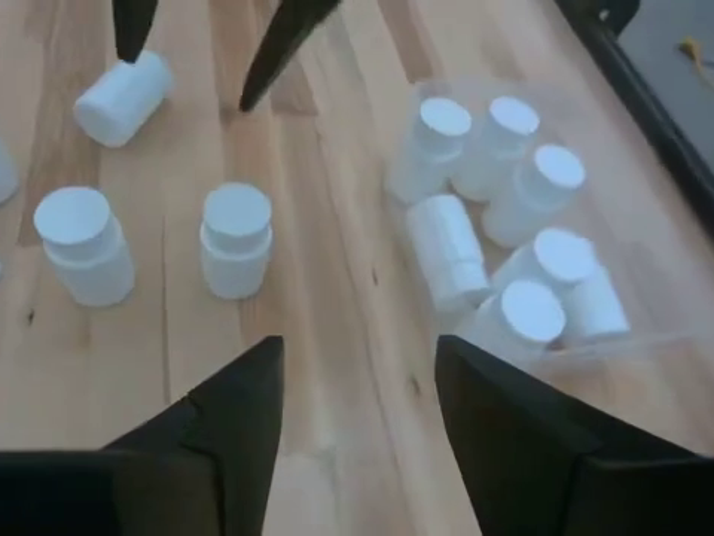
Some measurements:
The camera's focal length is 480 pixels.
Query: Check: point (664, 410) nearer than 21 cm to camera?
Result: No
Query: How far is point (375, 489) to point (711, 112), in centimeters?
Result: 268.5 cm
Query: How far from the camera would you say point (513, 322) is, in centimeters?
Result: 25.3 cm
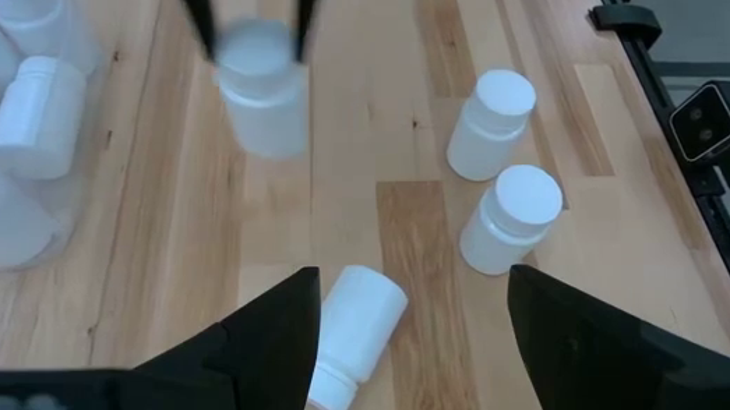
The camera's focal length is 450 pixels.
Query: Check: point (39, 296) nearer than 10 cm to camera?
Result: No
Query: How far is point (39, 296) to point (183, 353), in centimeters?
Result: 25.4 cm
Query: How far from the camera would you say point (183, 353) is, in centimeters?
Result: 6.4 cm
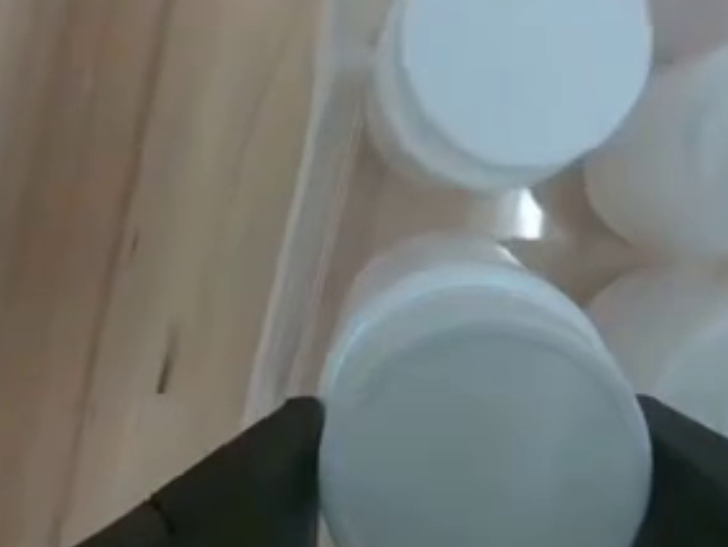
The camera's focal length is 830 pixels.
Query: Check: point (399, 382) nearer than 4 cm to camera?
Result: No
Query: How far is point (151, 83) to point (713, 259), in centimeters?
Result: 13.6 cm
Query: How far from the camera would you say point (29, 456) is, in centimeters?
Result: 19.3 cm
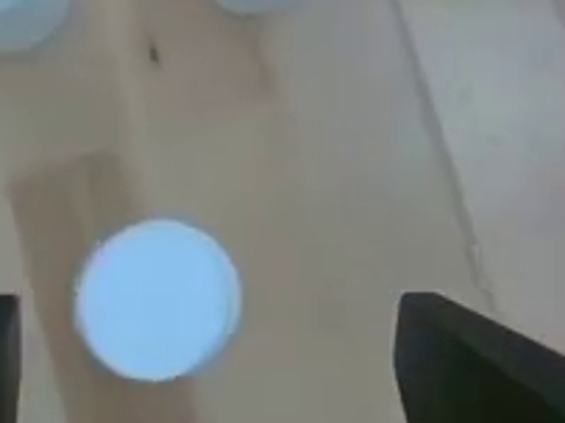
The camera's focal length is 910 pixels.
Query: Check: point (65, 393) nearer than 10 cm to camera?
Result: No
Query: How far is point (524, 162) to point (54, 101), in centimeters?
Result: 14.4 cm
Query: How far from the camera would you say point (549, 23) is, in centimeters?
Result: 28.6 cm
